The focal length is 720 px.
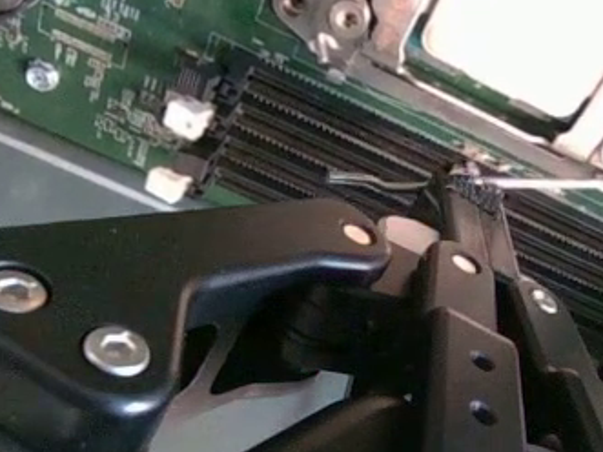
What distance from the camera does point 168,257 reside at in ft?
0.298

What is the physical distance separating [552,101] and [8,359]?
0.413 ft

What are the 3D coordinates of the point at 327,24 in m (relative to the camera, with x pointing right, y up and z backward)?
(0.006, 0.044, -0.161)

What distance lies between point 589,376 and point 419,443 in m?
0.043

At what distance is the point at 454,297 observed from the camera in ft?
0.347

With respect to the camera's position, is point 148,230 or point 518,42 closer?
point 148,230

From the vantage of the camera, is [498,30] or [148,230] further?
[498,30]

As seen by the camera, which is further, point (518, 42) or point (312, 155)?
point (312, 155)

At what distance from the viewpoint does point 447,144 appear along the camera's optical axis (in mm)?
177

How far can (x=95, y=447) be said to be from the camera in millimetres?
71

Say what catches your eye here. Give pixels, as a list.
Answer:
- thin wire lever (399, 184)

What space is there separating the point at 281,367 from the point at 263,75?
0.086m

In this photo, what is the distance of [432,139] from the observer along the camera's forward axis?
0.177m

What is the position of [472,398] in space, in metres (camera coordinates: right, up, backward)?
(0.020, -0.020, -0.081)

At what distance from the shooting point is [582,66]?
0.150 m

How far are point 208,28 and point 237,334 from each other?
9.6cm

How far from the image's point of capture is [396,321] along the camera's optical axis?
4.37 inches

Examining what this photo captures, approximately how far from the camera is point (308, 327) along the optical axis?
10.8 centimetres
